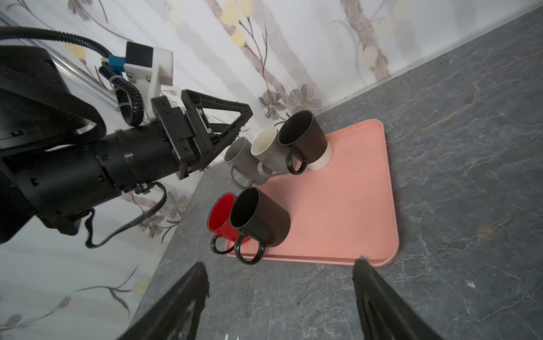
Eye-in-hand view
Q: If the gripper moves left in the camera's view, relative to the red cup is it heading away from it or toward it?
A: Toward it.
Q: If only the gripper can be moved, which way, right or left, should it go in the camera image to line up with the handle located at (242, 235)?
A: Left.
